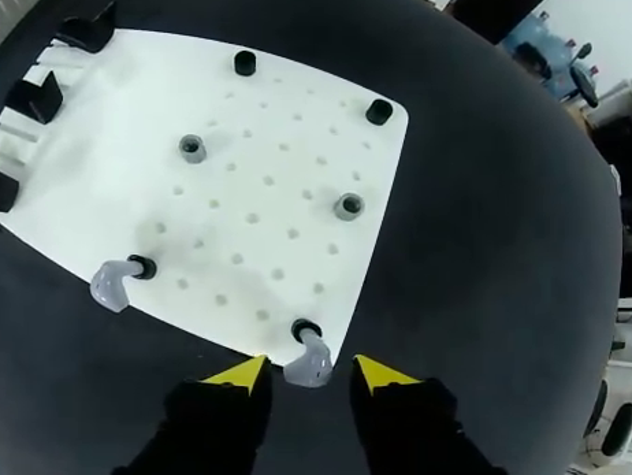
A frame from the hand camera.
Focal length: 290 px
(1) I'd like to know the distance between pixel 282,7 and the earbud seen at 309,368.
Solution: 0.232 metres
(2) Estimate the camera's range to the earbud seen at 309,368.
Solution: 0.094 metres
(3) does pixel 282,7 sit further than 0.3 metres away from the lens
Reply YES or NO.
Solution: NO
